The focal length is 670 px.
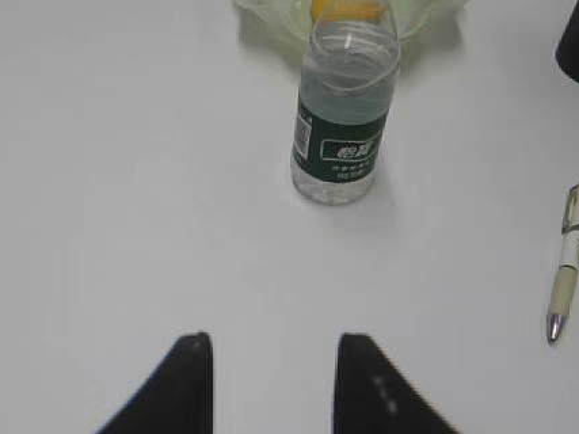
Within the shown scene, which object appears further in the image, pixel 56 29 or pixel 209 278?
pixel 56 29

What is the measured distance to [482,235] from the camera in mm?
446

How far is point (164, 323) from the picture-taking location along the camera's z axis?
1.268ft

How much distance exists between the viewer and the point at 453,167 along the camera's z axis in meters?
0.486

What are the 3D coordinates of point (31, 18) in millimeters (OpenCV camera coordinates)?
(-228, -176, 579)

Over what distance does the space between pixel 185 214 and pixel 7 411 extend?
0.160m

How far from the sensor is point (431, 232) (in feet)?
1.456

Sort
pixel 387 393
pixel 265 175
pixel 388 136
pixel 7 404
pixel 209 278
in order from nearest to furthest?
1. pixel 387 393
2. pixel 7 404
3. pixel 209 278
4. pixel 265 175
5. pixel 388 136

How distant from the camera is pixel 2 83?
0.518 metres

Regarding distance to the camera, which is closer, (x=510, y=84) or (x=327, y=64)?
(x=327, y=64)

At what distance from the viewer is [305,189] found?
45.2cm

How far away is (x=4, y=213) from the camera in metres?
0.433

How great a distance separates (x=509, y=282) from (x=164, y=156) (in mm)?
247

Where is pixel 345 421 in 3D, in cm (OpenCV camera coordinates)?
(0.9, 3.2, 10.7)

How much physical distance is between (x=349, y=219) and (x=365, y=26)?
134mm

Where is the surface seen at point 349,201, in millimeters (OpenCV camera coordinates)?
(41, -11, 457)

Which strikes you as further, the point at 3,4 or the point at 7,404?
the point at 3,4

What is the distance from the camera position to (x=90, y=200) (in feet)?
1.461

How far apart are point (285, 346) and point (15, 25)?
1.268ft

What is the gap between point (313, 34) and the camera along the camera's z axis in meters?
0.376

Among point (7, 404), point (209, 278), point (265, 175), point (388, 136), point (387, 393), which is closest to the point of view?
point (387, 393)

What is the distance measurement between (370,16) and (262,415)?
0.724 ft

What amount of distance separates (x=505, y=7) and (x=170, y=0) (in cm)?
31.0
